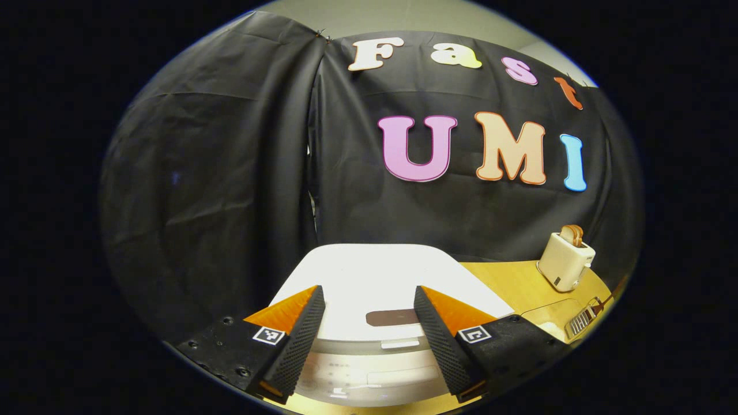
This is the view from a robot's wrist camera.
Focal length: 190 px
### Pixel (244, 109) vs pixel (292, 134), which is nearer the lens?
Pixel (244, 109).

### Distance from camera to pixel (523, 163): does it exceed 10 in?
Yes.

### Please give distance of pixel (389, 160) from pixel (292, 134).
15.6 in.

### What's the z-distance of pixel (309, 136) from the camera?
27.2 in.

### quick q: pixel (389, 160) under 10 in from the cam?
No.

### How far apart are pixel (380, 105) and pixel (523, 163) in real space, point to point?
24.8 in.

